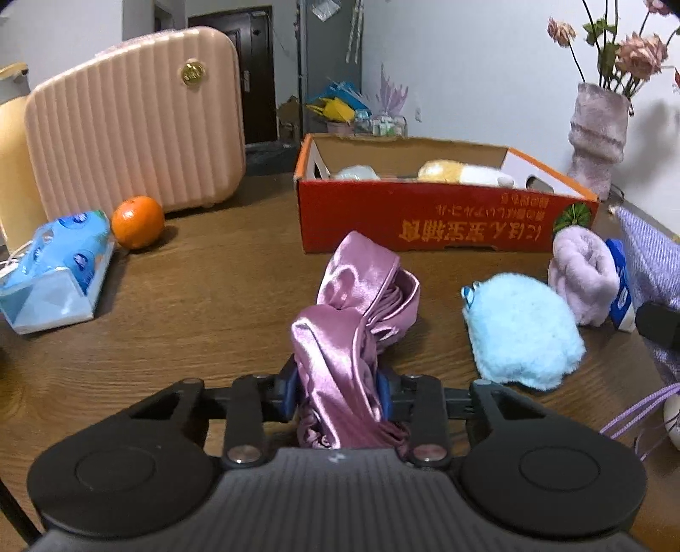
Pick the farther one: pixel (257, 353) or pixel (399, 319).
Farther: pixel (257, 353)

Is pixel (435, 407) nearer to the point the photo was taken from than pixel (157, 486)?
No.

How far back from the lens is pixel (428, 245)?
Estimated at 28.3cm.

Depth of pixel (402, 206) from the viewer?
I'd say 25.6cm.

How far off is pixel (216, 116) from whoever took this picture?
30.4cm.

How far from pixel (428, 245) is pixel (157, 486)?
Looks like 27.6cm.

